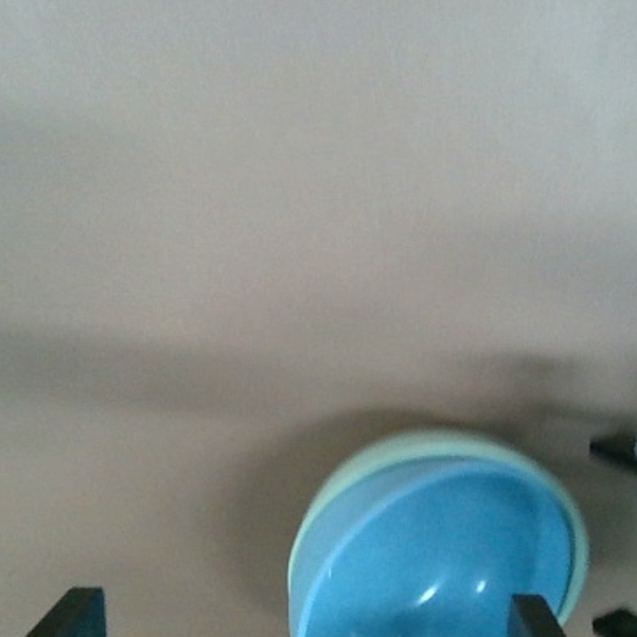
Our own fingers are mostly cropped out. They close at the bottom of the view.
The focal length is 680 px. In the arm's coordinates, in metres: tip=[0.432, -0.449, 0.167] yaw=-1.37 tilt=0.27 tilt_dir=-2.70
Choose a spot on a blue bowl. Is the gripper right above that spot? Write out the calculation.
Blue bowl: pixel (433, 527)
Spot straight below the gripper: (303, 381)
Gap right in the picture ≈ 0.060 m
Gap up in the picture ≈ -0.072 m
Picture right, in the arm's axes = (cos(yaw), sin(yaw)) = (cos(-1.37), sin(-1.37)) = (0.199, -0.980)
Picture up, in the arm's axes = (-sin(yaw), cos(yaw)) = (0.980, 0.199)
Move = gap right * picture right + gap up * picture up = 0.060 * (0.199, -0.980) + (-0.072) * (0.980, 0.199) = (-0.059, -0.073) m
Target = tip + move = (0.432, -0.449) + (-0.059, -0.073) = (0.373, -0.522) m
Distance to move = sqrt((-0.059)^2 + (-0.073)^2) = 0.094 m
Lined up (within 0.02 m)? 0.094 >= 0.02, so no
